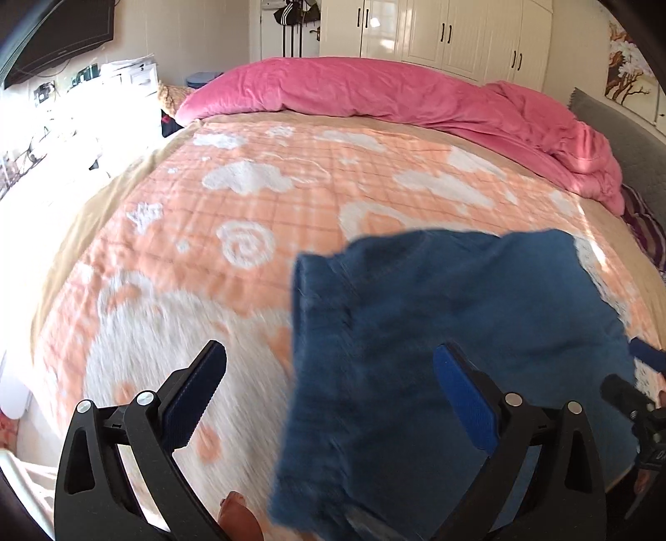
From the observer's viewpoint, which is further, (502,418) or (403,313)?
(403,313)

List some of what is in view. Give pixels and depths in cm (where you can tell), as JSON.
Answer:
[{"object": "pants", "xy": [444, 298], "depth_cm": 19.8}, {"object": "grey headboard", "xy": [624, 137]}, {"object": "bunched pink duvet", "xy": [396, 91], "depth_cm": 59.6}]

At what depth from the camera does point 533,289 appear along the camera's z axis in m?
0.22

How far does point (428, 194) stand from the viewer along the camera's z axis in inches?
14.03

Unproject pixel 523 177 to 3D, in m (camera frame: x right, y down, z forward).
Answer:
(0.446, -0.223, 0.435)

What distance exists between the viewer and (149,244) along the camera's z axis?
0.826ft

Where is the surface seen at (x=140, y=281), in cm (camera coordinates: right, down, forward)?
(-20.3, 0.8, 21.7)

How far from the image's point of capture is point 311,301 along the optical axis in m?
0.19

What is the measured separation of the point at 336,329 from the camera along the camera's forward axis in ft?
0.58

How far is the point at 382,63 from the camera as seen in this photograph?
585 mm

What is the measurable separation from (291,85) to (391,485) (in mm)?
842

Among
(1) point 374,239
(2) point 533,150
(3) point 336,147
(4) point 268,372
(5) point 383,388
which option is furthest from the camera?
(2) point 533,150

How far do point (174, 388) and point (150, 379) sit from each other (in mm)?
132

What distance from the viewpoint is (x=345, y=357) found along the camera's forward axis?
0.16 metres

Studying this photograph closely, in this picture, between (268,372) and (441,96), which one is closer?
(268,372)

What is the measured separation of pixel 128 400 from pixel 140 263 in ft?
0.52

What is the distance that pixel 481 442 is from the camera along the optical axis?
5.7 cm

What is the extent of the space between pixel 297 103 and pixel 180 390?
0.76m
